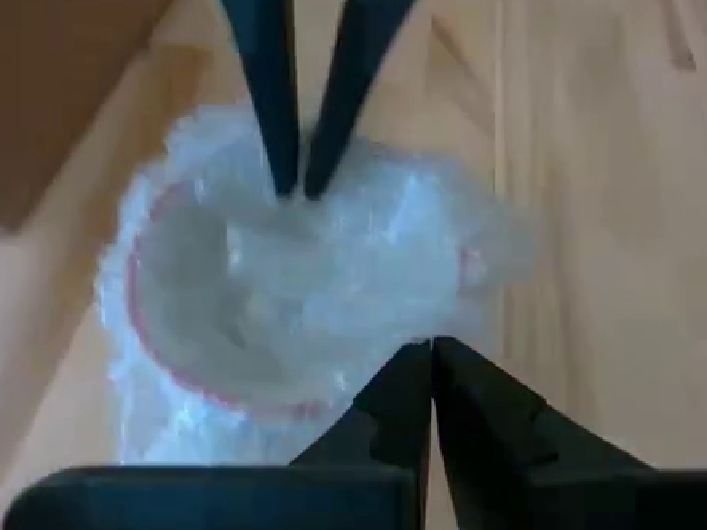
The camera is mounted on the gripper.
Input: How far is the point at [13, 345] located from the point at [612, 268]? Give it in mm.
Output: Just about 287 mm.
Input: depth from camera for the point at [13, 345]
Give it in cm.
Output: It's roughly 23.7 cm from the lens.
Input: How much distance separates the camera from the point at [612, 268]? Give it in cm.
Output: About 25.9 cm.
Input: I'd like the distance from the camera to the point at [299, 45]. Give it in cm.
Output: I'd estimate 35.4 cm.
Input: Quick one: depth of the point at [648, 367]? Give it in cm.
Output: Roughly 23.0 cm from the viewpoint.
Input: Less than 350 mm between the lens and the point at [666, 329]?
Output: Yes
